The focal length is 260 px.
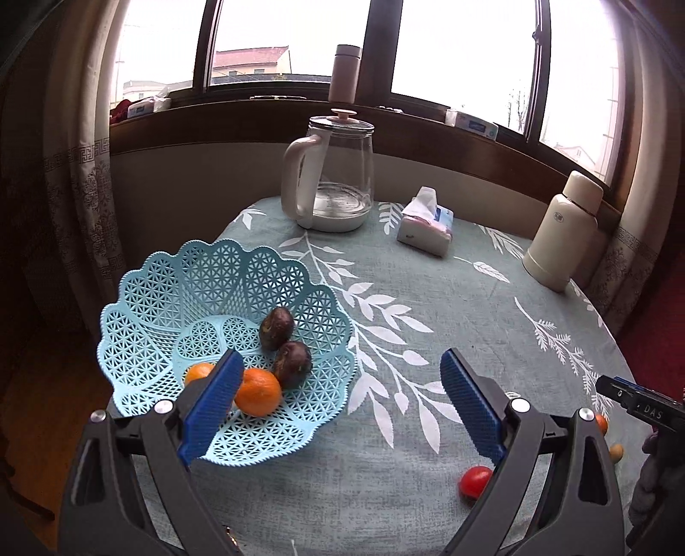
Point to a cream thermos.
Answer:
[564,226]

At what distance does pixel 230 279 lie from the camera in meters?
0.268

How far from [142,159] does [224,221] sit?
364mm

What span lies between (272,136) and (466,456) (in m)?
0.705

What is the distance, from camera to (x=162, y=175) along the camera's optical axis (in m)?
0.615

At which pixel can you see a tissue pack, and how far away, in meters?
(425, 226), 0.423 meters

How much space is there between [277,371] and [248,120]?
0.611 m

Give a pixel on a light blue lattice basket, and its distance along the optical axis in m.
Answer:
[171, 299], 0.225 m

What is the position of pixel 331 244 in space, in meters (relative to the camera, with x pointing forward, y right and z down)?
(0.411, -0.014, -0.056)

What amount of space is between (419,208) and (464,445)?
39.8cm

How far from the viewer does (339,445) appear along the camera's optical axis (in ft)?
0.593

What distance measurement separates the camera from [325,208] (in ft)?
1.450

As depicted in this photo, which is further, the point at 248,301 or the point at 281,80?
the point at 281,80

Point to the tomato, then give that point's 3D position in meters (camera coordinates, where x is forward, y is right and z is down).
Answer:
(475, 481), at (0.139, 0.105, 0.156)

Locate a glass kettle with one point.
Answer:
(329,170)

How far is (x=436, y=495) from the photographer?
147 mm

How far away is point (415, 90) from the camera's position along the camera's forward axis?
2.008 ft

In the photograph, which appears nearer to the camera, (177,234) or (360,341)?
(360,341)

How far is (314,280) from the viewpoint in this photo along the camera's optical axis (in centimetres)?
33.7

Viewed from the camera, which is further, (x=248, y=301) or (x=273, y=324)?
(x=248, y=301)

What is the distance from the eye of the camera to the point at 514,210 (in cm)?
63.3

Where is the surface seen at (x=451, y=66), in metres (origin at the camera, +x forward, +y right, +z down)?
(0.547, 0.339, -0.649)
